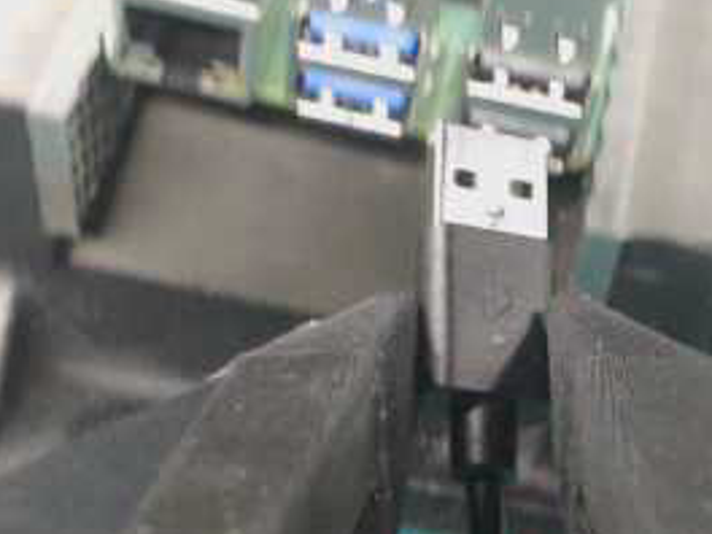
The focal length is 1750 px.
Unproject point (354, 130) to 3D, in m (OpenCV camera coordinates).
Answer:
(0.000, -0.018, 0.236)

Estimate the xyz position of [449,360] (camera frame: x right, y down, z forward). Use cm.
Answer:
(0.9, 0.9, 16.9)

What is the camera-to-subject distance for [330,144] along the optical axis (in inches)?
9.21

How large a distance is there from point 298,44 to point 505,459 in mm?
53

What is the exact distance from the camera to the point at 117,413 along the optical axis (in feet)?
0.754

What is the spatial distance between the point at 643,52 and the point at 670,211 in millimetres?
27

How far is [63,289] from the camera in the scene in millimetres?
222

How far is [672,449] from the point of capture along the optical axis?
0.105 metres

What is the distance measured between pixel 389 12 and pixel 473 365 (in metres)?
0.042

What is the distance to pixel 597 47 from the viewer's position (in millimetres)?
190

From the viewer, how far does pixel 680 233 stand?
7.66 inches

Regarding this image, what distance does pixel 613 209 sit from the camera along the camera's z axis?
0.196 meters

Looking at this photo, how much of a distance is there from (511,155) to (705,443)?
0.076 metres

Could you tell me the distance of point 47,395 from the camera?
0.753ft

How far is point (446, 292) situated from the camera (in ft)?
0.561

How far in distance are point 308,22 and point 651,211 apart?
0.044 metres

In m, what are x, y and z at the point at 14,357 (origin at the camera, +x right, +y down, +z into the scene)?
(-0.043, 0.011, 0.226)

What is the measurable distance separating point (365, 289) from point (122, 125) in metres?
0.037
